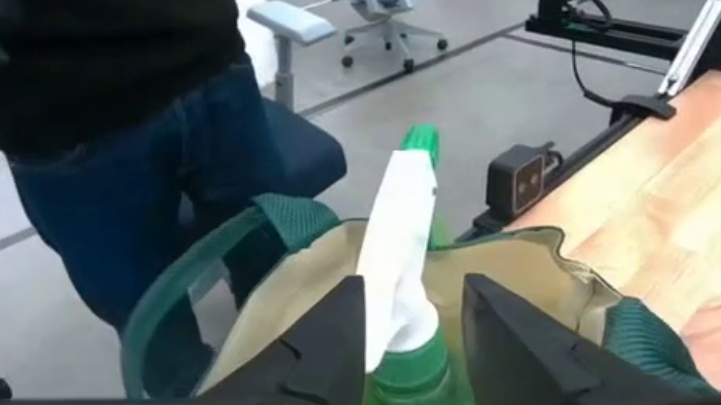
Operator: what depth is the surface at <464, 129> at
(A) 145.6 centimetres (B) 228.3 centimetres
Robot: (B) 228.3 centimetres
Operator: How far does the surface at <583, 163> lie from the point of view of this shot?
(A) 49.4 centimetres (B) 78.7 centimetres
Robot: (A) 49.4 centimetres
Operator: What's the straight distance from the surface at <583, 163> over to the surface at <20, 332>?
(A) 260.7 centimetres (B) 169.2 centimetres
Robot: (B) 169.2 centimetres
